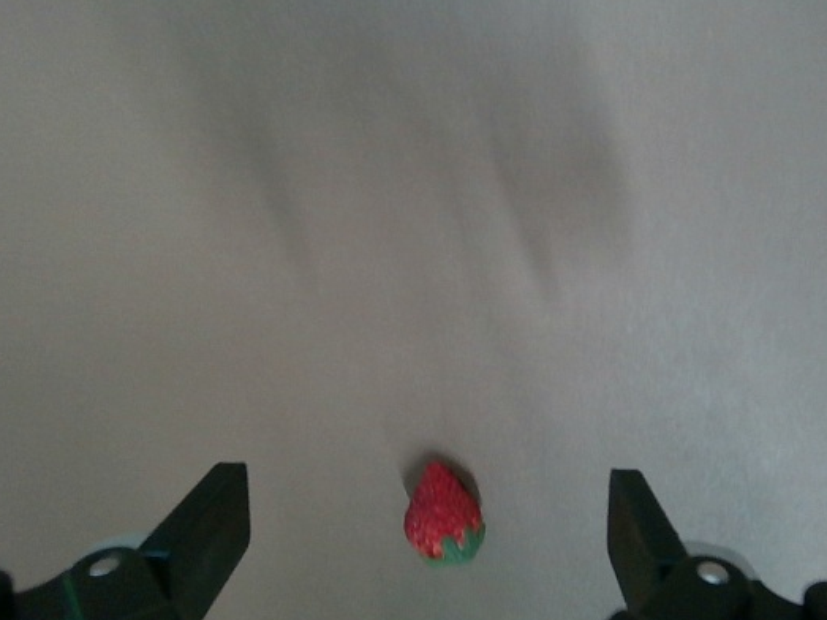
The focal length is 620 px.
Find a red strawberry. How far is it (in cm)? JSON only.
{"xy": [443, 525], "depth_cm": 24.7}
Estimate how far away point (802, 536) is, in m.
0.241
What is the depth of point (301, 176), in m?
0.242
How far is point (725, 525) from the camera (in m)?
0.246
